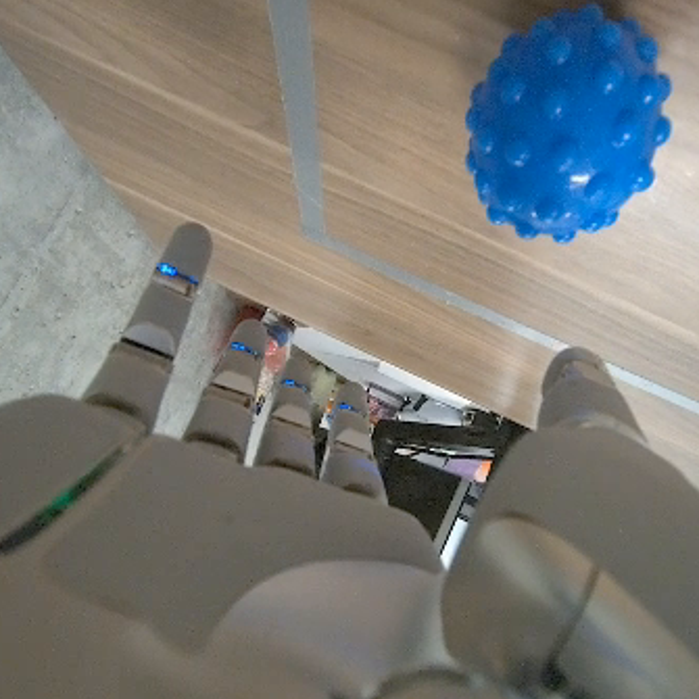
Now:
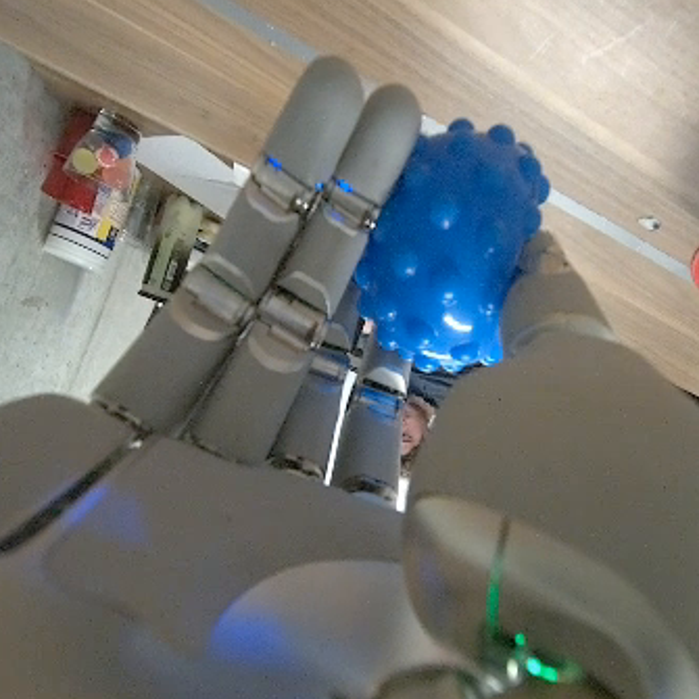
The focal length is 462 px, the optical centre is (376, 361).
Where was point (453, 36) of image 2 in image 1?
[634, 313]
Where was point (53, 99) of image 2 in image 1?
[232, 301]
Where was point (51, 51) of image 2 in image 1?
[250, 288]
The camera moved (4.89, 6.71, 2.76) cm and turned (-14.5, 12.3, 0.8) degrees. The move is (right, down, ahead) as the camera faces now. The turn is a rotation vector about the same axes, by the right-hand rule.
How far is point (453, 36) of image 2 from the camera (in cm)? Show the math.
Same point in image 1: (634, 313)
Lens distortion: small, but non-square pixels can throw off triangulation
Depth by eye ≈ 25.5 cm
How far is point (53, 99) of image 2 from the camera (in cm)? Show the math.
Same point in image 1: (232, 301)
Lens distortion: small, but non-square pixels can throw off triangulation
Depth by eye ≈ 73.7 cm
